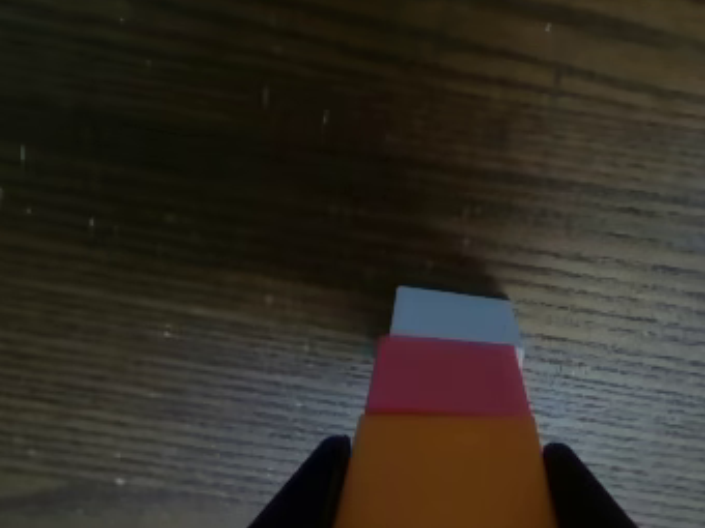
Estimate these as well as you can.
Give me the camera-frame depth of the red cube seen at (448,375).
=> 4.3 inches.
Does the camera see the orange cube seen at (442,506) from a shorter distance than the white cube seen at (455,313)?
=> Yes.
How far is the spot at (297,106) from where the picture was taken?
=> 5.6 inches.
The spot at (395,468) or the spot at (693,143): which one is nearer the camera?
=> The spot at (395,468).
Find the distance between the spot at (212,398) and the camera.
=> 6.5 inches.
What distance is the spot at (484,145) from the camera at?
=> 5.5 inches.
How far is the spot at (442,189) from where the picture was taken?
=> 5.7 inches.
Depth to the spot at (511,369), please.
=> 4.4 inches.
